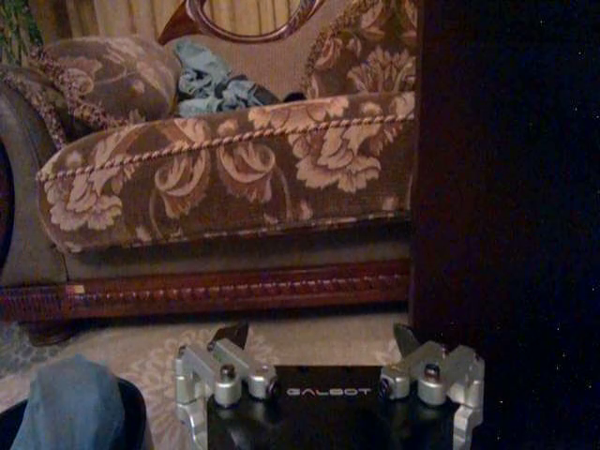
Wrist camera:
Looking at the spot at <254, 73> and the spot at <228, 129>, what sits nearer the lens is the spot at <228, 129>.
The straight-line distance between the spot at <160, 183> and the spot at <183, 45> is 0.97 m.
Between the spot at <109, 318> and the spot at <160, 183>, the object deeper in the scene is the spot at <109, 318>.
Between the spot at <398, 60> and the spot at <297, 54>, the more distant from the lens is the spot at <297, 54>.
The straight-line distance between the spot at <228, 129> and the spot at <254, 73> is 0.91 m.
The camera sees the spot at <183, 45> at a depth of 1.45 m.
